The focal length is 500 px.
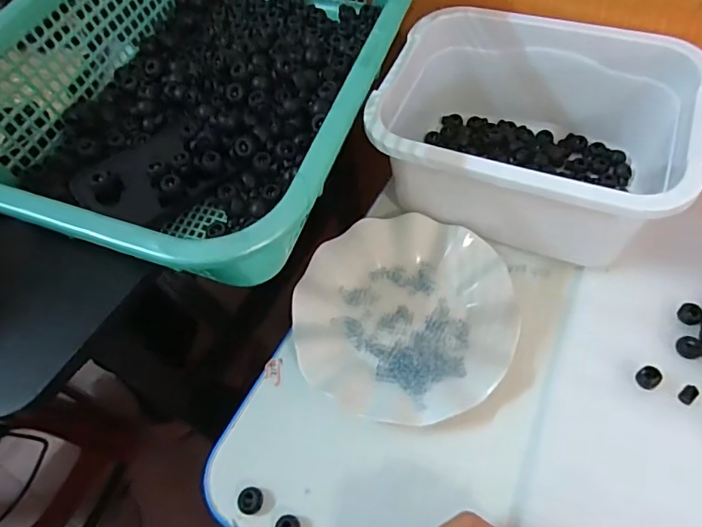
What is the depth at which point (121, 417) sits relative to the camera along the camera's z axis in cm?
97.9

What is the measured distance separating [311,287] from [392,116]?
0.170 m

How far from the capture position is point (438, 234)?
1.531 ft

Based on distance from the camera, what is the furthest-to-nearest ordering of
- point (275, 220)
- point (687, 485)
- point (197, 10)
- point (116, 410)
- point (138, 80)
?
point (116, 410) > point (197, 10) > point (138, 80) > point (687, 485) > point (275, 220)

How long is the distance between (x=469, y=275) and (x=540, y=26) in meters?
0.233

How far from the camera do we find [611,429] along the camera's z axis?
38.1 centimetres

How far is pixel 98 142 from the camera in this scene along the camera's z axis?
1.335 ft

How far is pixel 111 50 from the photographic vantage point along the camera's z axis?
1.513 feet

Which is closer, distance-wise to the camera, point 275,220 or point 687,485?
point 275,220

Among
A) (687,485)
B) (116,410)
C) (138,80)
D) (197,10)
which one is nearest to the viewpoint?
(687,485)

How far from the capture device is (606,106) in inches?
18.49

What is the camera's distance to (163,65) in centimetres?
45.0

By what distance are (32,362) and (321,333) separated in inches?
9.07

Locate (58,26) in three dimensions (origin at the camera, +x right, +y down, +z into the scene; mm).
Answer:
(-245, -199, 411)

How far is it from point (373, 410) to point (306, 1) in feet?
1.328

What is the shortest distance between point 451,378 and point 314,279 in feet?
0.476

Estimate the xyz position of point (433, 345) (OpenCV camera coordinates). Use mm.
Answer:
(69, 67, 424)

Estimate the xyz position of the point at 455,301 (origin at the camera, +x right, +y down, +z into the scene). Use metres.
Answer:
(0.091, 0.032, 0.442)

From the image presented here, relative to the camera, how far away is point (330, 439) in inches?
15.40

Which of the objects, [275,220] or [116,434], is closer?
[275,220]

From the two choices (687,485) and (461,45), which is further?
(461,45)

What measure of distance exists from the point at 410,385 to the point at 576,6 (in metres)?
0.359

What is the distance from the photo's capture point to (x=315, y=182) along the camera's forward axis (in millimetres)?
278
